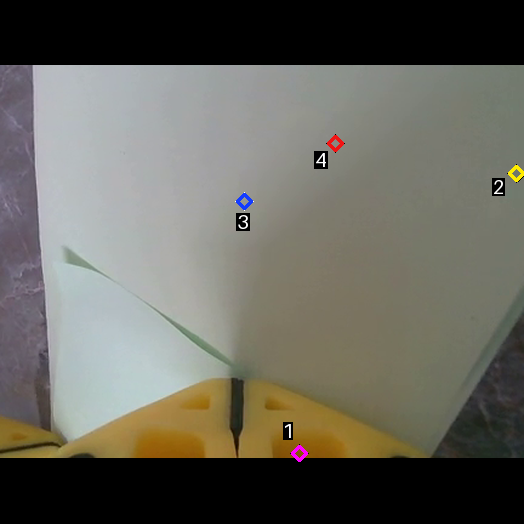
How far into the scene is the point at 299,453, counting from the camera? 7.5 centimetres.
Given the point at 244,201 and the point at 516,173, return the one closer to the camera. The point at 516,173.
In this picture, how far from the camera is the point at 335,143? 6.7 centimetres.
